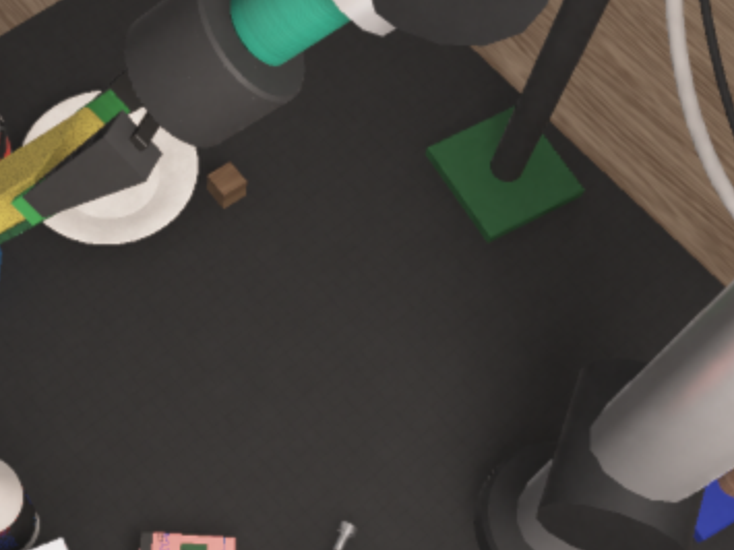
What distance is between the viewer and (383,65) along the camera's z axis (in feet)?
3.541

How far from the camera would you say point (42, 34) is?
1045 millimetres

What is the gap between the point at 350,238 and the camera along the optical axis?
99.4cm

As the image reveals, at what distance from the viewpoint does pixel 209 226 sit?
98.1 cm

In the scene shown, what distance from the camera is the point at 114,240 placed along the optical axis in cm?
93.9

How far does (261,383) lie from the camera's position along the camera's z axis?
924 mm

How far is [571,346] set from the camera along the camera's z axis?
38.47 inches

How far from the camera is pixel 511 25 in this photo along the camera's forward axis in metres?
0.496

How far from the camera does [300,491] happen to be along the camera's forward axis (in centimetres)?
88.9
